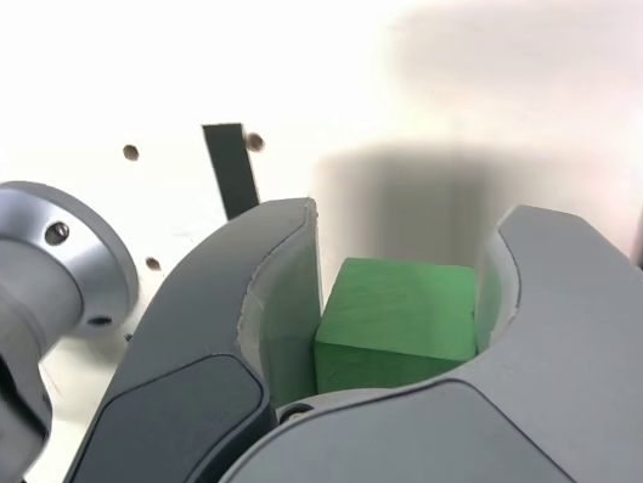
(1) How far is the spot at 134,157 from me, looking through this camera?
Solution: approx. 0.231 m
(2) what is distance between the spot at 325,200 and the spot at 576,344
Solution: approx. 0.166 m
(3) From the camera's point of view, is the spot at 396,18 more than 0.4 m away? Return a boolean.
Solution: false
